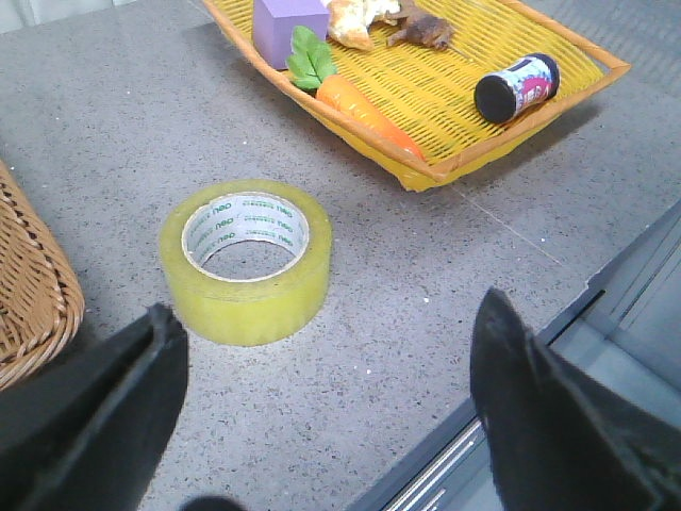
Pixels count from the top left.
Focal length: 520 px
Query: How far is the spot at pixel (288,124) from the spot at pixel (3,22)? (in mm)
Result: Just about 369 mm.
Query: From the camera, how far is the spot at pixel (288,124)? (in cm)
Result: 51 cm from the camera.
